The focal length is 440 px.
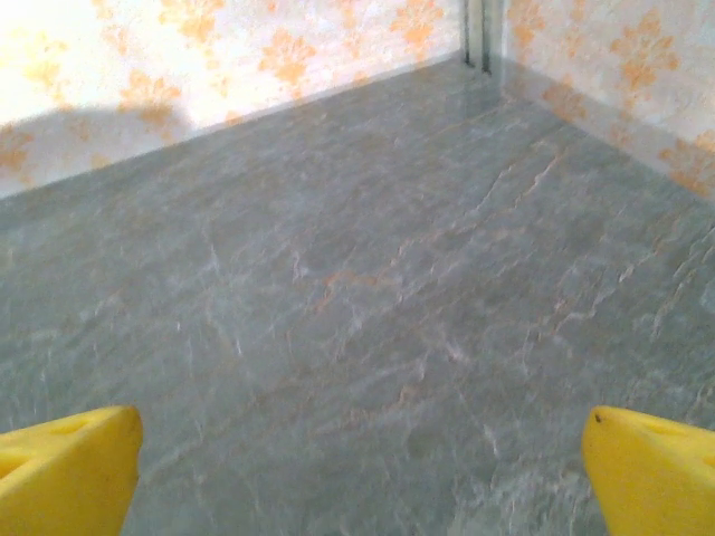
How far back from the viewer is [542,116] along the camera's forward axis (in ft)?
1.115

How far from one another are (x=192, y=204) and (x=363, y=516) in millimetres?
260

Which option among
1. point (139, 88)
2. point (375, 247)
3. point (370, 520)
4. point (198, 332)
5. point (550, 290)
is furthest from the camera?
point (139, 88)

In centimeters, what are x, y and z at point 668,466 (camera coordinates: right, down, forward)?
(4.9, 3.2, 6.9)

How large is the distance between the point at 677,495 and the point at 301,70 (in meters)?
0.468

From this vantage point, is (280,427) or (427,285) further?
(427,285)

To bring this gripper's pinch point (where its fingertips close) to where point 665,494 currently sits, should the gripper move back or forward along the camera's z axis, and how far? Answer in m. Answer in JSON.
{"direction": "back", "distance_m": 0.023}

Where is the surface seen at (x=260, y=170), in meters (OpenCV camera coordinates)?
(-0.082, -0.077, 0.356)

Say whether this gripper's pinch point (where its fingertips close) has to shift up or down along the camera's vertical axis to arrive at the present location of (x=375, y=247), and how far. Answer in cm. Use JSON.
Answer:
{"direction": "up", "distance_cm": 4.5}

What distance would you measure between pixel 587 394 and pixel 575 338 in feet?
0.090

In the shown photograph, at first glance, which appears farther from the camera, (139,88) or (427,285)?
(139,88)

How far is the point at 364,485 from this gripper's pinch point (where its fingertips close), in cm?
8.2

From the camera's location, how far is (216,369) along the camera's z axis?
0.213m

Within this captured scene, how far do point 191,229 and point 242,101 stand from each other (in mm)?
206

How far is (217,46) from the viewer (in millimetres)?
416

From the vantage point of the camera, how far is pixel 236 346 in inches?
8.71

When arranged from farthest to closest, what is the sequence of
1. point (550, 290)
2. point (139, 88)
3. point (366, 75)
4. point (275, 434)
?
point (366, 75), point (139, 88), point (550, 290), point (275, 434)

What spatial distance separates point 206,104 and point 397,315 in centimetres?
34.3

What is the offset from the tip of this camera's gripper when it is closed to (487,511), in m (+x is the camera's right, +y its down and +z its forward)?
(0.042, 0.049, 0.054)

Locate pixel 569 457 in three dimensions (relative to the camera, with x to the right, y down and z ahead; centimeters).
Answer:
(7.4, 6.9, 15.5)

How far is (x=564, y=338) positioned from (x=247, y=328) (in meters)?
0.154

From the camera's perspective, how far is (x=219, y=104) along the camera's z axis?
1.470 feet

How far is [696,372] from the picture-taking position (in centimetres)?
17.0

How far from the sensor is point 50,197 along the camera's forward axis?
39.0 centimetres

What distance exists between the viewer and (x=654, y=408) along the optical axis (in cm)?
16.3

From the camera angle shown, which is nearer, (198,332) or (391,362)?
(391,362)

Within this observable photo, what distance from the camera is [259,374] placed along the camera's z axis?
0.206 m
